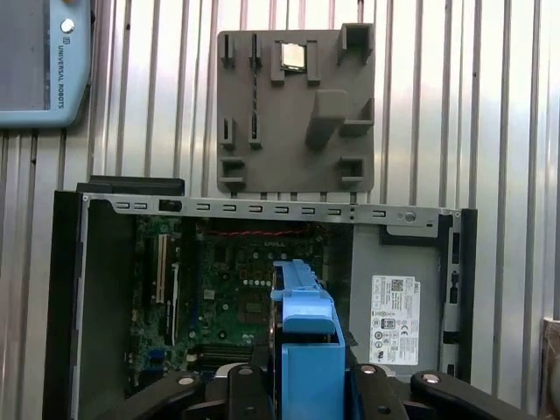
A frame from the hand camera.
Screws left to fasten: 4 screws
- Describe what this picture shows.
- A blue gripper hangs over an open desktop computer case with a green circuit board inside, on a ridged metal table beside a grey parts holder.
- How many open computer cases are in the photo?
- There is one open computer case.
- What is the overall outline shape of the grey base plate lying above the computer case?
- roughly square
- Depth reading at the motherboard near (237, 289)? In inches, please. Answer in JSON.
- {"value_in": 17.5}
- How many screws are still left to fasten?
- 4 screws
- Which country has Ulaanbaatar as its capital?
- Ulaanbaatar is the capital of Mongolia.
